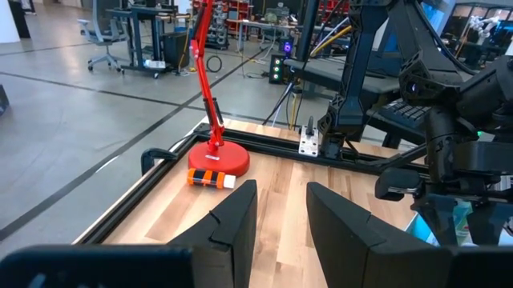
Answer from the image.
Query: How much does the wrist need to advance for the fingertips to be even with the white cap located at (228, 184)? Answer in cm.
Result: 38.3 cm.
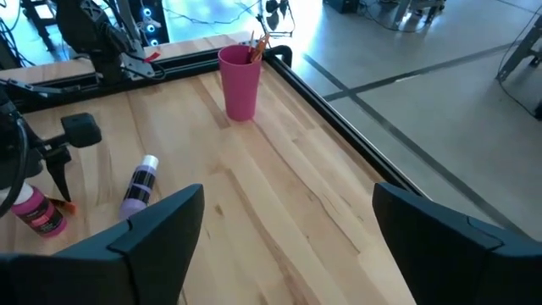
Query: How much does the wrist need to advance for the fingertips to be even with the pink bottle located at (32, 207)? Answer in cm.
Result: 18.6 cm.
